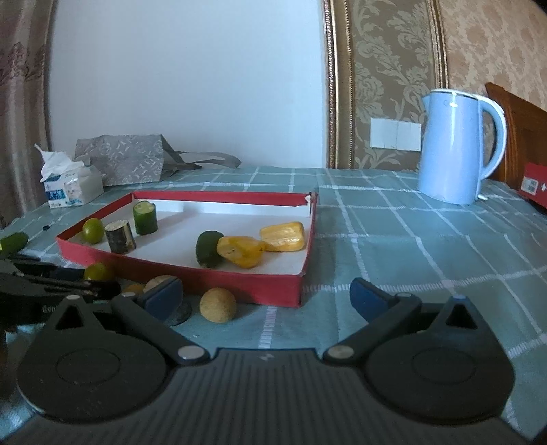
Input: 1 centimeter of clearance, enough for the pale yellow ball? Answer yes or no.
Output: No.
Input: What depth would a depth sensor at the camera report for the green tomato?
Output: 20.3 centimeters.
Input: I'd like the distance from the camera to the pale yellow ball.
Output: 18.2 centimeters.
